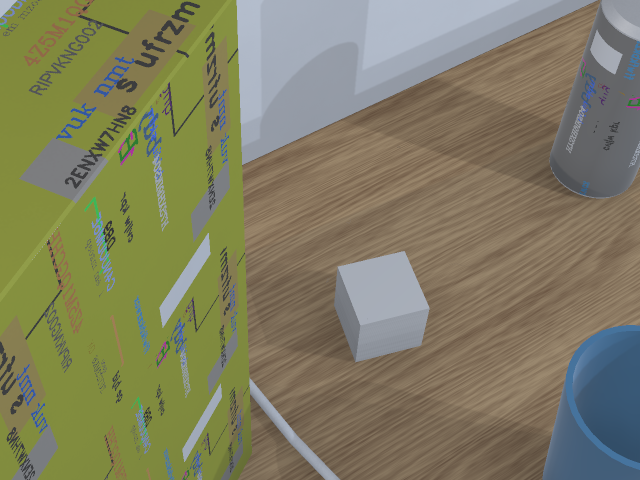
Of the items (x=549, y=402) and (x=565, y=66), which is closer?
(x=549, y=402)

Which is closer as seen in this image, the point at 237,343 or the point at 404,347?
the point at 237,343

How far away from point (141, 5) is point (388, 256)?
0.972 ft

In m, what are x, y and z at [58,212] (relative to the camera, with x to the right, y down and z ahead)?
(-0.060, -0.006, 0.238)

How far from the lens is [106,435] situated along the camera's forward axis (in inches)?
12.46

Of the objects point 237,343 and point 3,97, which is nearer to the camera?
point 3,97

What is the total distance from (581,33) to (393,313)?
0.298 m

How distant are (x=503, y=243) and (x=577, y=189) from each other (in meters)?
0.060

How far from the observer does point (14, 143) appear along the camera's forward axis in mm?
250

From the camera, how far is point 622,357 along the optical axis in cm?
47.6

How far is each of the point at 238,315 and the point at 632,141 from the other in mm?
289

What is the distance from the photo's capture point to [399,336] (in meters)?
0.551

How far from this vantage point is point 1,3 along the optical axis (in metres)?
0.509

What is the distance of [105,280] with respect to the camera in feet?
0.895

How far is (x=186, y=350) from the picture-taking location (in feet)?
1.183

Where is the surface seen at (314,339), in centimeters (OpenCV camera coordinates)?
(-0.3, 5.4, 56.7)

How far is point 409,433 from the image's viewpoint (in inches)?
21.08
